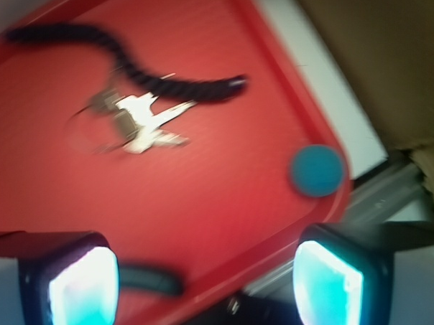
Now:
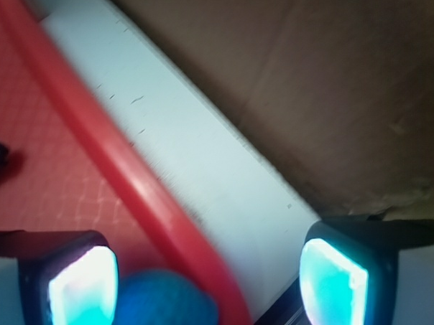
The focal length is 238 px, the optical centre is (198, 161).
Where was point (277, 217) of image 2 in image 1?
[363, 140]
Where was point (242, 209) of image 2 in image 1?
[348, 133]
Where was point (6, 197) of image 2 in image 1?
[240, 103]
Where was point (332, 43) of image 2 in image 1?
[416, 71]
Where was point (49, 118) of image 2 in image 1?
[261, 66]
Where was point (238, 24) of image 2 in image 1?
[378, 47]
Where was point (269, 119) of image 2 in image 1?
[373, 91]
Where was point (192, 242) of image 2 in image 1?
[334, 137]
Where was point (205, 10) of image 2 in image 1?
[363, 34]
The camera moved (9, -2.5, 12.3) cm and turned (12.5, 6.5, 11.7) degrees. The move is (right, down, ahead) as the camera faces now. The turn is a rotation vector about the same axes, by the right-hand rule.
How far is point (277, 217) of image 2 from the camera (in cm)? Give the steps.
Match in image 1: (363, 140)
Lens distortion: too large to triangulate
Estimated depth ≈ 10.9 cm
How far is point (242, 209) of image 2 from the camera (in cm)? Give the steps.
Match in image 1: (348, 133)
Lens distortion: too large to triangulate
Estimated depth ≈ 10.8 cm
